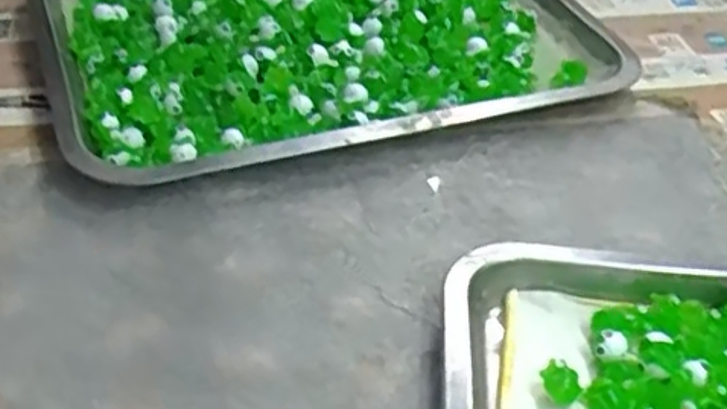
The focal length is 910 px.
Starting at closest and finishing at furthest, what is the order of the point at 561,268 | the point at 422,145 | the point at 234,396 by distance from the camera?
the point at 234,396
the point at 561,268
the point at 422,145

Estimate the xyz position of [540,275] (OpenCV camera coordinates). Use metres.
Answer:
(0.083, 0.033, 0.425)

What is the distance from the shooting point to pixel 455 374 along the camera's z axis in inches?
14.51

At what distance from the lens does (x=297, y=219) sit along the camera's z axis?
0.469 meters

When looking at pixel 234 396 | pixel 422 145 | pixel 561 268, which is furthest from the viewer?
pixel 422 145

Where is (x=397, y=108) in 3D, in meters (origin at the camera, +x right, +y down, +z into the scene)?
(0.020, -0.055, 0.520)

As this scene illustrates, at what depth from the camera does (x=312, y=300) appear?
422 millimetres

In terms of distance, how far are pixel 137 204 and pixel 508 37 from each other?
0.887 ft

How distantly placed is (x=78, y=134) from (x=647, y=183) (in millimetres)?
310

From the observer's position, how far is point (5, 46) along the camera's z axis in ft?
1.951

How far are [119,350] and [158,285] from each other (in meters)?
0.038

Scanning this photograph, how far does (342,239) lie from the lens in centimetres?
45.5

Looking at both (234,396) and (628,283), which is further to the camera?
(628,283)

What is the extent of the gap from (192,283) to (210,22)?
198 mm

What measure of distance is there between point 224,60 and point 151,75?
0.142 ft

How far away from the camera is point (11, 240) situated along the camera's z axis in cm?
43.9

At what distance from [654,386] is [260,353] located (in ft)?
0.549

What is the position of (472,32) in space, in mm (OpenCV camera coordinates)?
(70, -111, 580)

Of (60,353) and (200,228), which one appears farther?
(200,228)

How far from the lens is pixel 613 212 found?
473 millimetres

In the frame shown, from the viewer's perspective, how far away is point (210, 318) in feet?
1.364

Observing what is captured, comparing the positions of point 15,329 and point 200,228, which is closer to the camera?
point 15,329

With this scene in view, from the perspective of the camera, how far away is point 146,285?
0.426m
